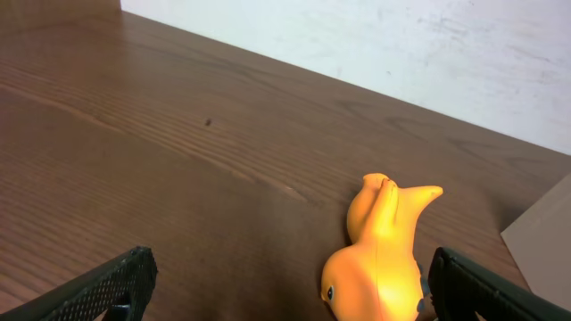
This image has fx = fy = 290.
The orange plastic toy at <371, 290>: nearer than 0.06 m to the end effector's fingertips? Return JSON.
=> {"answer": false}
